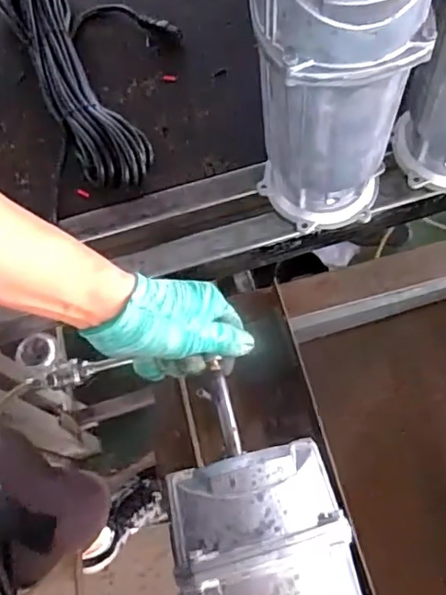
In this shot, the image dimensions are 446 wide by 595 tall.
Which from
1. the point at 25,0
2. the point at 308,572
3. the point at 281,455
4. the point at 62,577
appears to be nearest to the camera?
the point at 308,572

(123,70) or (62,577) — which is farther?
(62,577)

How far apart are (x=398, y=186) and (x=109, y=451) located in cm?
99.9

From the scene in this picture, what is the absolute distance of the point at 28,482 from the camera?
0.618 m

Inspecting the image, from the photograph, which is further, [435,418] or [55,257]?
[435,418]

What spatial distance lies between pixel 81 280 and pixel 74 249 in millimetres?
23

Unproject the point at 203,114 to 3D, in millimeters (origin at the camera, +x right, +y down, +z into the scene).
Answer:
(-22, -225, 684)

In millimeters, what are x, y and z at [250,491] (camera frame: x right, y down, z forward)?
(21, 134, 397)

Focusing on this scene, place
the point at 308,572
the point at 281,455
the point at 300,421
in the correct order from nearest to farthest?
the point at 308,572 < the point at 281,455 < the point at 300,421

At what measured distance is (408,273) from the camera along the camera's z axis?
1.898ft

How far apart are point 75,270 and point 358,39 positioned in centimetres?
25.8

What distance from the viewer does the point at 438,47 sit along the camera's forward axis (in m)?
0.455

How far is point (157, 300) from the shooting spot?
449 mm

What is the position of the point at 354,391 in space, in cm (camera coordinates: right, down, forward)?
(16.4, 11.4, 68.9)

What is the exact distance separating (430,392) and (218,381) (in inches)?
13.38

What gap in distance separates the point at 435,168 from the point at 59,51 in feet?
1.555

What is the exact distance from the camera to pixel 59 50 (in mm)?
698

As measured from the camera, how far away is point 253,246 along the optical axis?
60.9cm

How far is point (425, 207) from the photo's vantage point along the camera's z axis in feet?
2.073

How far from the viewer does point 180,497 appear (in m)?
0.424

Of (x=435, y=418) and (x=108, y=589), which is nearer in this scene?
(x=435, y=418)

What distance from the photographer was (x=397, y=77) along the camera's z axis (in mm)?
411

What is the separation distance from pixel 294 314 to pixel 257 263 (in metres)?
0.092
